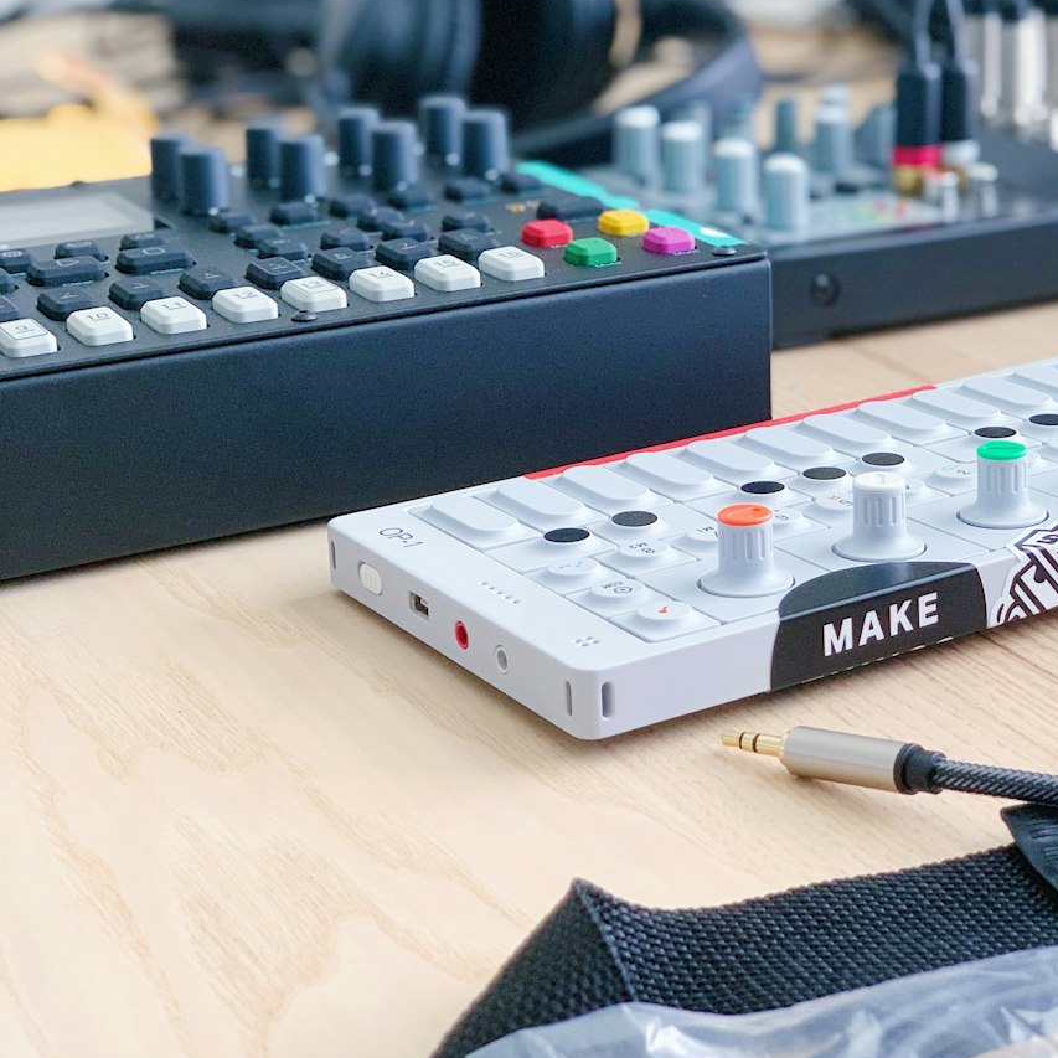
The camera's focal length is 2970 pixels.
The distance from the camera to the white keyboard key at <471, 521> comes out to 0.79 meters.
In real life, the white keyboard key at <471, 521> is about 0.03 meters long.
